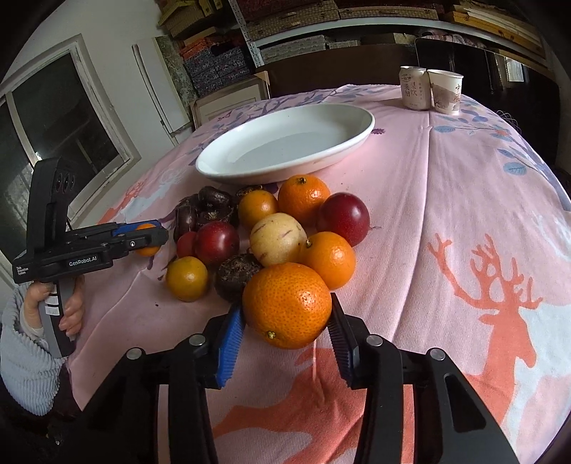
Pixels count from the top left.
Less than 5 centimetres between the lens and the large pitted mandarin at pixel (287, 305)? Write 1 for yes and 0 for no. 0
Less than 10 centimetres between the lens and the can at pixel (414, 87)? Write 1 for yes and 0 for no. 0
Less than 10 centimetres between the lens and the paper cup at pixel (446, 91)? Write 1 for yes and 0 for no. 0
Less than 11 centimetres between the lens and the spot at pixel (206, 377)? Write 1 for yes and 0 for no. 1
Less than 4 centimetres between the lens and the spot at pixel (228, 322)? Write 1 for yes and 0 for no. 0
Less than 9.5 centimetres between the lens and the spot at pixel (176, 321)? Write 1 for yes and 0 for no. 0
